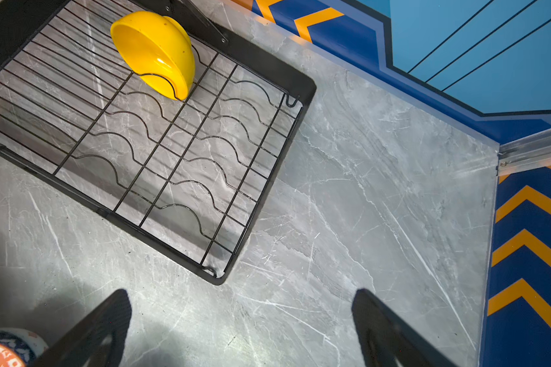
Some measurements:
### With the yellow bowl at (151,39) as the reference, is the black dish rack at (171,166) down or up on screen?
down

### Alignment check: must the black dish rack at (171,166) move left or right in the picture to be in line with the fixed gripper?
right

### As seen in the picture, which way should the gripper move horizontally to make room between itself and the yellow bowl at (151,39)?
right

